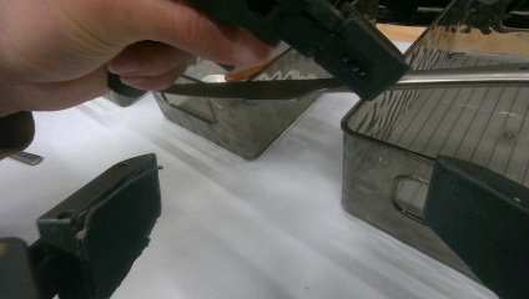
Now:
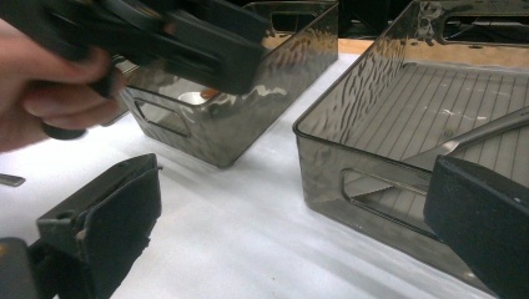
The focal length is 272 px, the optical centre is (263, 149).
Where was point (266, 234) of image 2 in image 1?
[297, 237]
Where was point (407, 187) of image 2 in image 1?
hidden
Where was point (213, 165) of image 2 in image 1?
[239, 155]
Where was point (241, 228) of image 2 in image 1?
[270, 228]
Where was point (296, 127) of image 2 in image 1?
[345, 124]
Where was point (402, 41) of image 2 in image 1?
[453, 28]
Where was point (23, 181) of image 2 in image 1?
[40, 160]
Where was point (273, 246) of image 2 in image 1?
[306, 250]
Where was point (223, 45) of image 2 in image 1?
moved
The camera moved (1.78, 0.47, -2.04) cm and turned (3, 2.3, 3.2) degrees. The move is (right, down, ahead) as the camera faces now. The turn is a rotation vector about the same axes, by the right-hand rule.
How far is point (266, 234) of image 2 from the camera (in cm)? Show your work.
Match in image 1: (297, 237)
Lens distortion: small
Without the rotation = (297, 237) rotated by (-3, -2.3, -3.2) degrees = (292, 251)
Disparity in x = 292 - 266 = 26 px
Pixels from centre = 292 - 263 = 29 px
Depth = (focal length * move right - pixels from centre * move ahead) / disparity = (272 * 1.78 - 29 * (-2.04)) / 26 = (484.16 - (-59.16)) / 26 = 543.32 / 26 = 20.9 cm
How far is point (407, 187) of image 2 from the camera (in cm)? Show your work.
Match in image 1: hidden, so can't triangulate
Depth by eye ~ 13.7 cm
